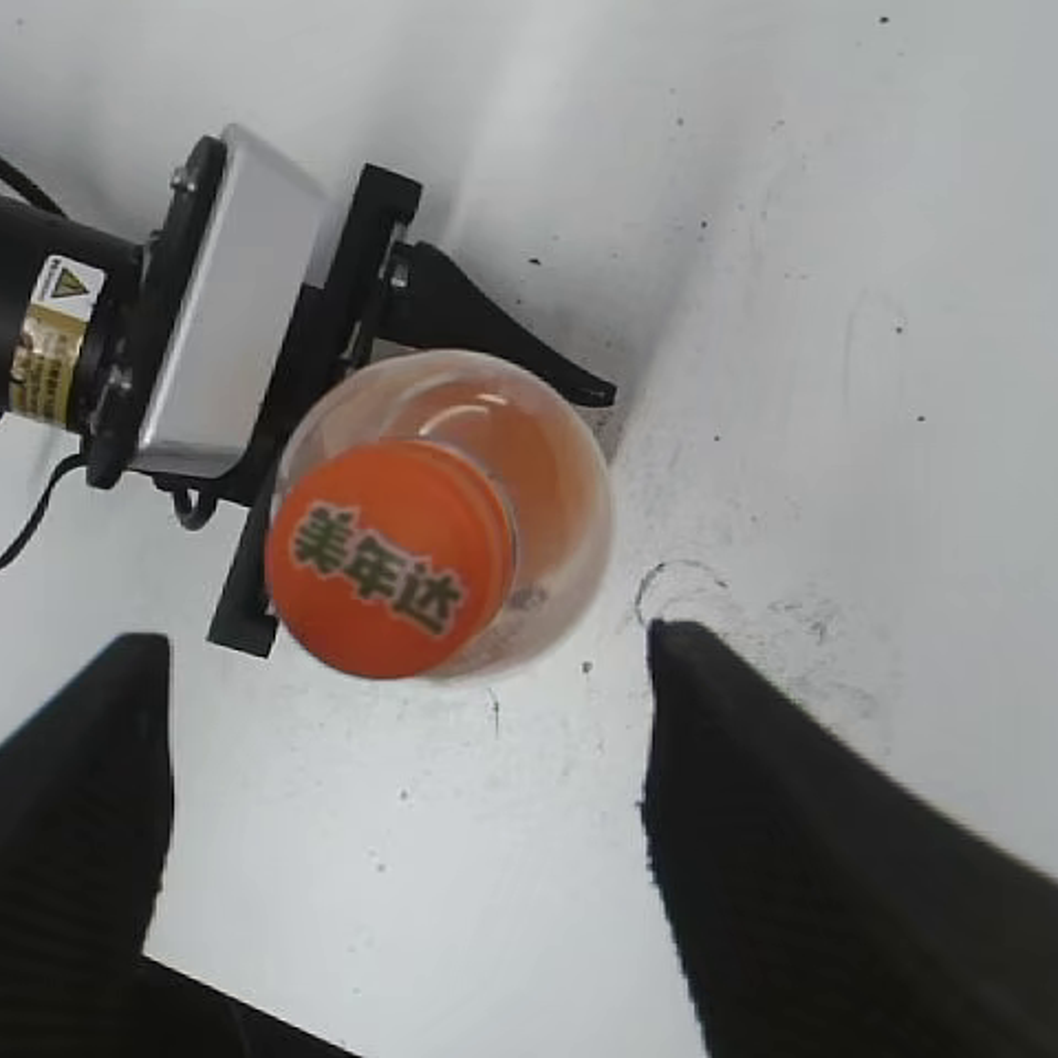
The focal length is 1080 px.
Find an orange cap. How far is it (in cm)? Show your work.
Location: (393, 556)
Edge pixels: (281, 614), (502, 503)
Size in pixels = √((502 − 281)² + (614 − 503)²) = 247 px
Actual size ≈ 3.2 cm
Depth = focal length × actual size / size in pixels = 1080 × 3.2 / 247 = 14.0 cm
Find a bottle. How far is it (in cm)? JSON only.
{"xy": [441, 530], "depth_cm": 13.6}
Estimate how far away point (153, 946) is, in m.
0.399
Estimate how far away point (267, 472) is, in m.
0.287
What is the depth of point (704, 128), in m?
0.345
